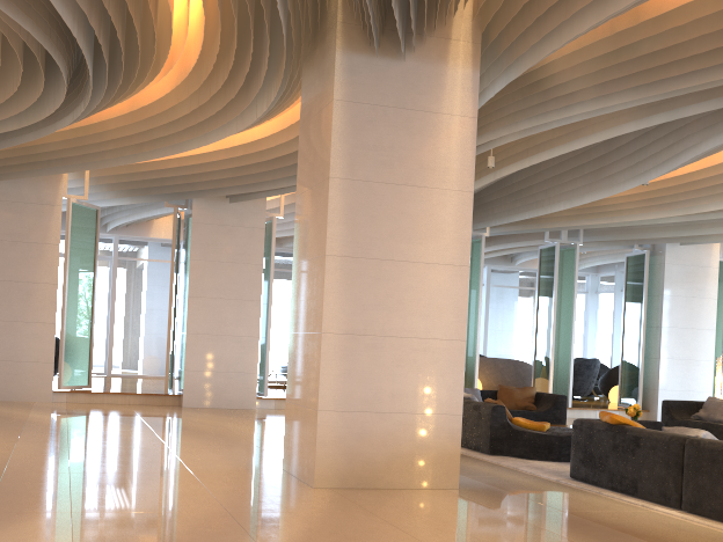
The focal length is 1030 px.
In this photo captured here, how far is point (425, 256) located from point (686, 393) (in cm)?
1322

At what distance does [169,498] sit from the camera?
24.0 feet

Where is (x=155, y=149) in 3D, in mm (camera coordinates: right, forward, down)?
(-2700, 13839, -1580)

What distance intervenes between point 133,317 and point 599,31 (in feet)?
58.2

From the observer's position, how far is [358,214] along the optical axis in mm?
8386

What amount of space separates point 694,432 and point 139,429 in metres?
7.24

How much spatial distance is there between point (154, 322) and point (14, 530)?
19.2 metres

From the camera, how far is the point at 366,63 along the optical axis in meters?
8.48

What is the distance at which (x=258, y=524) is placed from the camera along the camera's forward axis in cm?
642

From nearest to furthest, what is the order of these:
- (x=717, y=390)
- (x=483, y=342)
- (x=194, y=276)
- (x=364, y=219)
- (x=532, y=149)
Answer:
(x=364, y=219) → (x=532, y=149) → (x=717, y=390) → (x=194, y=276) → (x=483, y=342)

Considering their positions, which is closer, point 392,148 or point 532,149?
point 392,148

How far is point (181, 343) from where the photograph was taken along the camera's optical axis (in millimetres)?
18060

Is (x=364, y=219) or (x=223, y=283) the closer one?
(x=364, y=219)

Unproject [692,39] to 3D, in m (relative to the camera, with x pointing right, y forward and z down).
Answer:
(2.70, 8.44, -1.88)

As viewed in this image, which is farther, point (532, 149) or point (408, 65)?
point (532, 149)

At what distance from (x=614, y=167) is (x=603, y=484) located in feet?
19.9

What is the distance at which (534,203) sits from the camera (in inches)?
670

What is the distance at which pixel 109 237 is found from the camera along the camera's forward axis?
2465 centimetres

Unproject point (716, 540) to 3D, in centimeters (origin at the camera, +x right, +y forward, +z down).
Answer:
(233, 653, 176)

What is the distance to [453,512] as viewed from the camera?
7.22 meters

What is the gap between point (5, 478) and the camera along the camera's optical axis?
7.94 meters

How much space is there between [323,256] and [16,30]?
10.3 ft

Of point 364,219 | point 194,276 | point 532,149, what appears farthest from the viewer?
point 194,276
